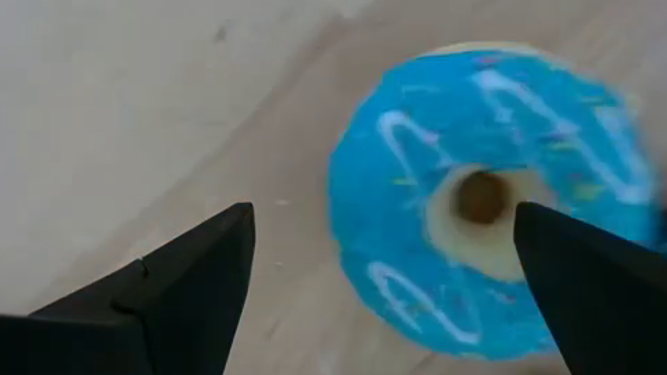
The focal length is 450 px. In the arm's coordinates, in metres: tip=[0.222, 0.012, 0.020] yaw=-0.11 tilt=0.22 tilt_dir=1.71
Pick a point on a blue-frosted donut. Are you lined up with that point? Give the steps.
Blue-frosted donut: pixel (484, 106)
Where the gripper would land: (383, 217)
Offset right in the image ≈ 0.022 m
Offset up in the image ≈ 0.027 m
Image right, in the arm's axes = (cos(yaw), sin(yaw)) = (cos(-0.11), sin(-0.11)) = (0.994, -0.110)
Image up, in the arm's axes = (-sin(yaw), cos(yaw)) = (0.110, 0.994)
Move = offset right * image right + offset up * image up = 0.022 * (0.994, -0.110) + 0.027 * (0.110, 0.994) = (0.025, 0.024) m
New position = tip + move = (0.222, 0.012) + (0.025, 0.024) = (0.247, 0.036) m
Distance to move = sqrt(0.025^2 + 0.024^2) = 0.035 m
Lined up (within 0.02 m)? 0.035 >= 0.02, so no
